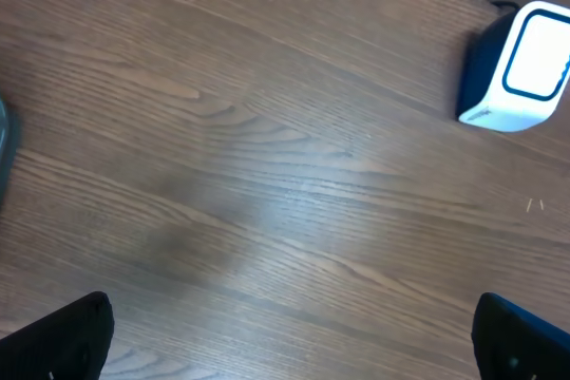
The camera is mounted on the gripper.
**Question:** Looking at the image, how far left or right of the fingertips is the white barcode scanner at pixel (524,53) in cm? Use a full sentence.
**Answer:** Taken left-right from the claw, the white barcode scanner at pixel (524,53) is located 25.1 centimeters to the right.

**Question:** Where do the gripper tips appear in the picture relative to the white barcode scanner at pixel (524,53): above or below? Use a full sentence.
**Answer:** In the picture, the gripper tips are below the white barcode scanner at pixel (524,53).

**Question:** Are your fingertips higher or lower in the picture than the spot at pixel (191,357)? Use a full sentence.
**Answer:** The fingertips are higher in the picture.

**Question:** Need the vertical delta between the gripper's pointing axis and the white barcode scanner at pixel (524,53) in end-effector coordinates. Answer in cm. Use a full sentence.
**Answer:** Aligning the fingers with the white barcode scanner at pixel (524,53), as seen in the wrist camera, takes a vertical move of 4.5 centimeters up.

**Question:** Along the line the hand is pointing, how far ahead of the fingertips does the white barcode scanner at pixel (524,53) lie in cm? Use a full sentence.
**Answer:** Along the gripper's pointing direction, the white barcode scanner at pixel (524,53) lies ahead of the fingertips by 31.7 centimeters.

